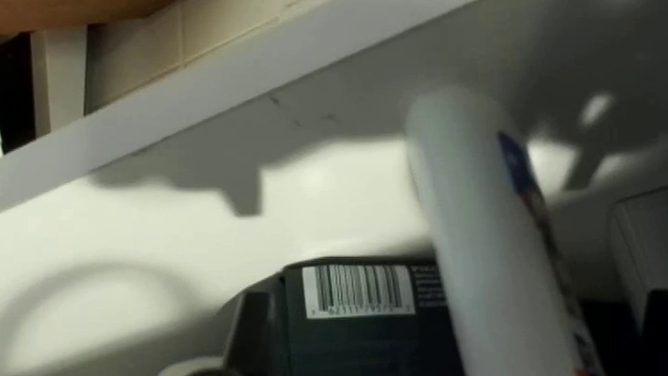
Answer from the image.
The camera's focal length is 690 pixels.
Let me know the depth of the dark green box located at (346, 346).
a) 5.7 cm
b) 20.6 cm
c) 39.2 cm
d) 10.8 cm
b

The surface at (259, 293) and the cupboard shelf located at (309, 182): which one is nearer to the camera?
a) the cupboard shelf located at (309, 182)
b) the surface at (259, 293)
b

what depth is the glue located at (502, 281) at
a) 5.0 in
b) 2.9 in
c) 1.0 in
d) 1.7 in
a

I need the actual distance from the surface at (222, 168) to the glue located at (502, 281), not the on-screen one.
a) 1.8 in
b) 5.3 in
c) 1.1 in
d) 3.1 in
d

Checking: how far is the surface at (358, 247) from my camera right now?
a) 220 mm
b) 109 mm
a

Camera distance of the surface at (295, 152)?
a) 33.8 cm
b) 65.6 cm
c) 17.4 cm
c

